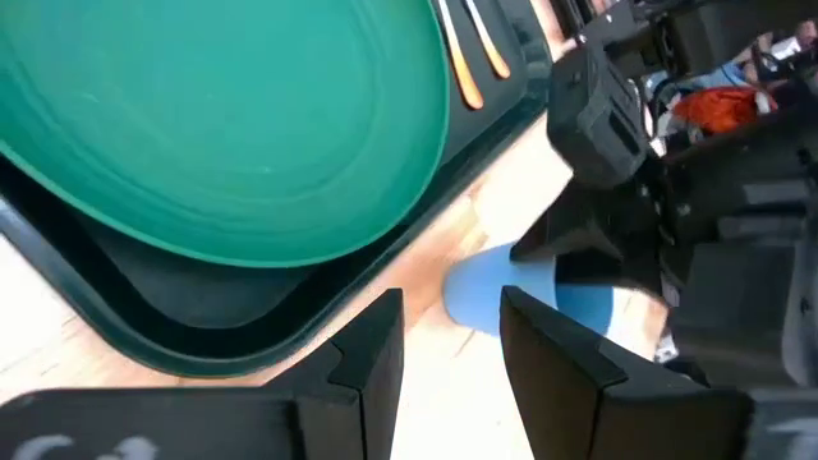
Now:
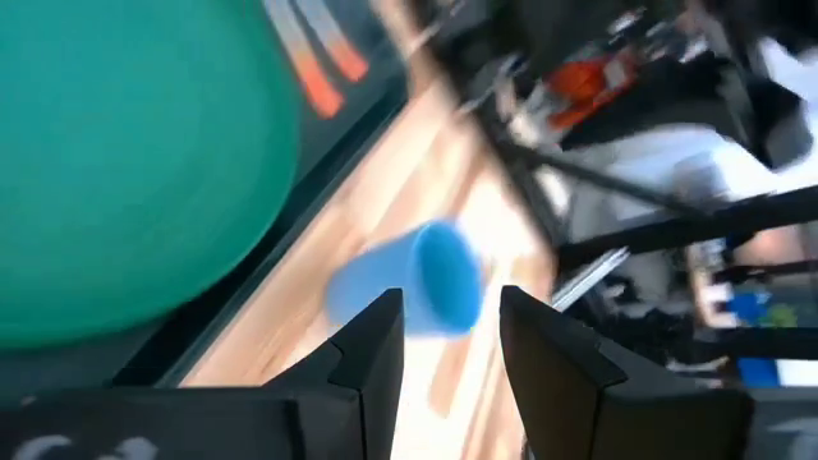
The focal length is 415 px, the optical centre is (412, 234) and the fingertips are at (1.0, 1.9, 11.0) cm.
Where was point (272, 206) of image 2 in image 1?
[415, 189]
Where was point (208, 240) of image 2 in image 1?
[355, 211]
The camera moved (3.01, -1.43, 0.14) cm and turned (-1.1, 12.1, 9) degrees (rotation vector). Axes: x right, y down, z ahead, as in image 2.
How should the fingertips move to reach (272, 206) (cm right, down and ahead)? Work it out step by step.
Match in image 1: (415, 189)
Lens distortion: small
Without the rotation = (415, 189) rotated by (1.1, -12.1, -9) degrees = (318, 187)
Parallax in x = 318 - 272 = 46 px
Pixels from centre = 318 - 412 = -94 px
Depth = (focal length * move right - pixels from centre * move ahead) / parallax = (415 * 3.01 - (-94) * 0.14) / 46 = (1249.15 - (-13.16)) / 46 = 1262.31 / 46 = 27.4 cm
Right of the camera = (x - centre x) * depth / focal length = (272 - 412) * 27.4 / 415 = -9.2 cm
Down from the camera = (y - centre y) * depth / focal length = (206 - 234) * 27.4 / 415 = -1.8 cm
Offset = (right, down, depth) - fingertips = (-9.2, -1.8, 27.4) - (1.0, 1.9, 11.0) = (-10.2, -3.7, 16.4) cm
Would closing now pinch that exact spot? no
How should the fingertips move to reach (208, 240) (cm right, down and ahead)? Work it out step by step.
Match in image 1: (355, 211)
Lens distortion: small
Without the rotation = (355, 211) rotated by (1.1, -12.1, -9) degrees = (258, 218)
Parallax in x = 258 - 208 = 50 px
Pixels from centre = 258 - 412 = -154 px
Depth = (focal length * move right - pixels from centre * move ahead) / parallax = (415 * 3.01 - (-154) * 0.14) / 50 = (1249.15 - (-21.56)) / 50 = 1270.71 / 50 = 25.4 cm
Right of the camera = (x - centre x) * depth / focal length = (208 - 412) * 25.4 / 415 = -12.5 cm
Down from the camera = (y - centre y) * depth / focal length = (240 - 234) * 25.4 / 415 = 0.4 cm
Offset = (right, down, depth) - fingertips = (-12.5, 0.4, 25.4) - (1.0, 1.9, 11.0) = (-13.5, -1.5, 14.4) cm
Would closing now pinch that exact spot? no
